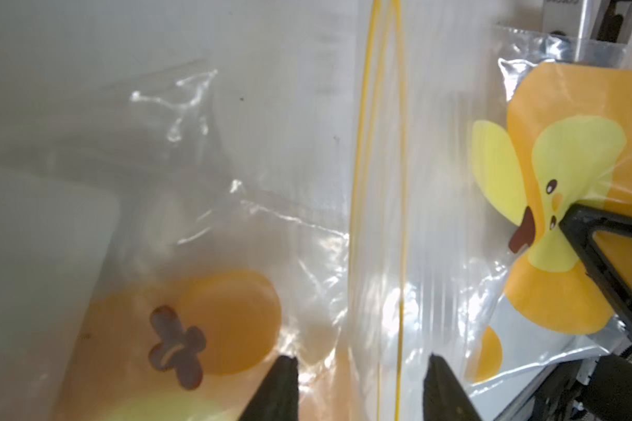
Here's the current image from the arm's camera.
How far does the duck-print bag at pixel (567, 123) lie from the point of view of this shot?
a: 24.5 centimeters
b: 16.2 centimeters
b
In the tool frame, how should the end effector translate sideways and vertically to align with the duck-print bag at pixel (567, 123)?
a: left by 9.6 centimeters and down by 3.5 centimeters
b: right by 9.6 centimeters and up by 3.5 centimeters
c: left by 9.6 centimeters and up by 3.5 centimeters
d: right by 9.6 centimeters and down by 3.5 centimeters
b
